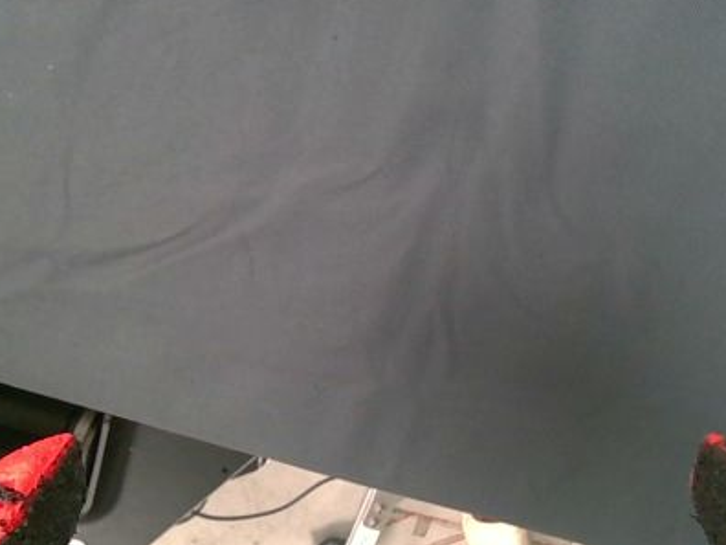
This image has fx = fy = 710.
[request] Say the depth of the point at (393, 333).
(A) 31.0 centimetres (B) 18.2 centimetres (C) 90.2 centimetres (D) 52.9 centimetres
[reply] A
[request] camera to the point at (633, 485) distance pls
(A) 33.3 centimetres (B) 20.1 centimetres
[reply] A
[request] distance from camera to the point at (541, 461)?
(A) 47.3 centimetres (B) 32.9 centimetres
[reply] B
